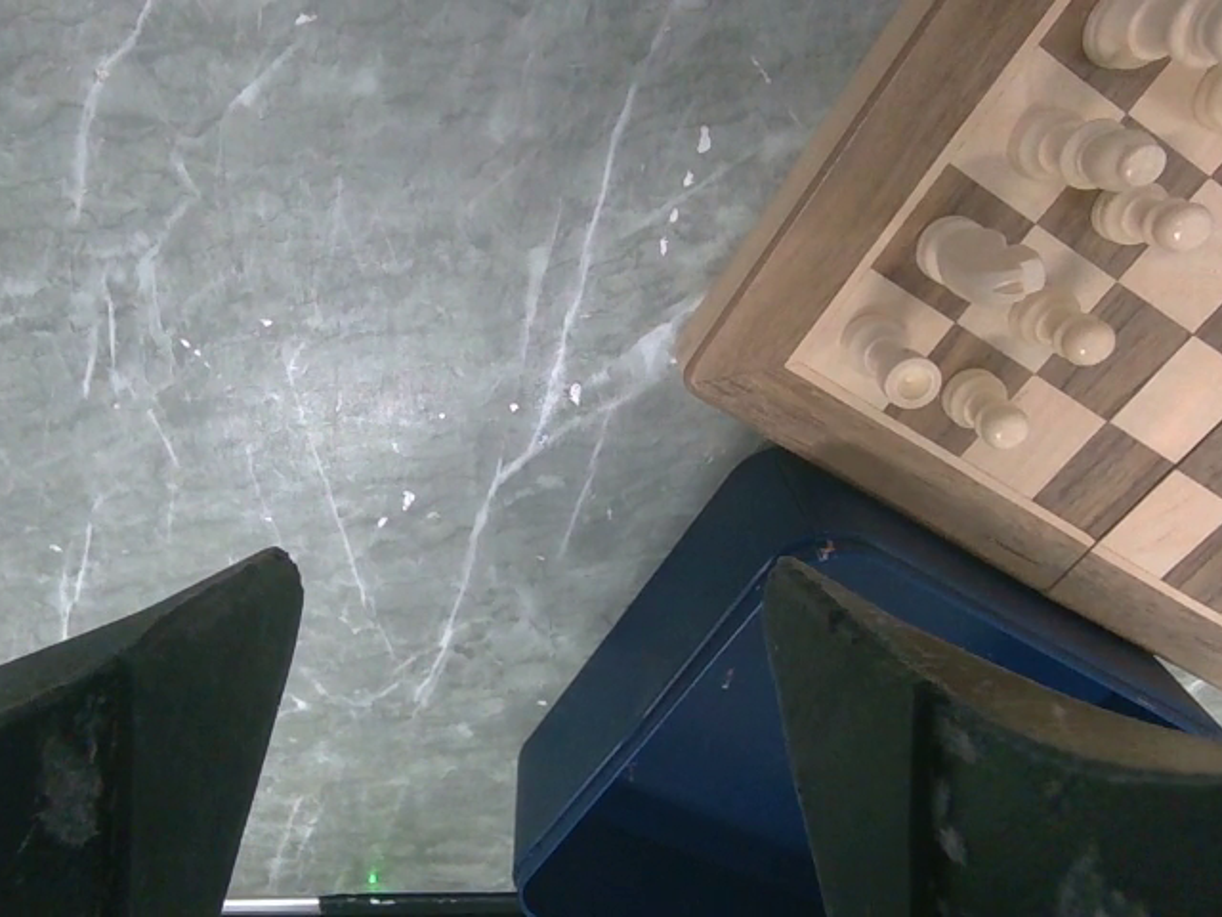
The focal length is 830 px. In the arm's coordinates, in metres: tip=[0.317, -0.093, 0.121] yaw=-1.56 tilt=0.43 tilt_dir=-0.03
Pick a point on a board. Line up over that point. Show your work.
Board: pixel (1192, 469)
Going straight down, the gripper lands at: (538, 352)
Gap right in the picture ≈ 0.198 m
Gap up in the picture ≈ -0.026 m
Picture right, in the arm's axes = (cos(yaw), sin(yaw)) = (cos(-1.56), sin(-1.56)) = (0.011, -1.000)
Picture up, in the arm's axes = (-sin(yaw), cos(yaw)) = (1.000, 0.011)
Move = gap right * picture right + gap up * picture up = 0.198 * (0.011, -1.000) + (-0.026) * (1.000, 0.011) = (-0.024, -0.198) m
Target = tip + move = (0.317, -0.093) + (-0.024, -0.198) = (0.293, -0.291) m
Distance to move = sqrt((-0.024)^2 + (-0.198)^2) = 0.199 m
Lined up already (within 0.02 m)? 0.199 >= 0.02, so no
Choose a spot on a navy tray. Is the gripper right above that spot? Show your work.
Navy tray: pixel (657, 812)
Going straight down, the gripper lands at: (538, 352)
Gap right in the picture ≈ 0.051 m
Gap up in the picture ≈ -0.207 m
Picture right, in the arm's axes = (cos(yaw), sin(yaw)) = (cos(-1.56), sin(-1.56)) = (0.011, -1.000)
Picture up, in the arm's axes = (-sin(yaw), cos(yaw)) = (1.000, 0.011)
Move = gap right * picture right + gap up * picture up = 0.051 * (0.011, -1.000) + (-0.207) * (1.000, 0.011) = (-0.206, -0.053) m
Target = tip + move = (0.317, -0.093) + (-0.206, -0.053) = (0.111, -0.146) m
Distance to move = sqrt((-0.206)^2 + (-0.053)^2) = 0.213 m
Lined up (within 0.02 m)? 0.213 >= 0.02, so no
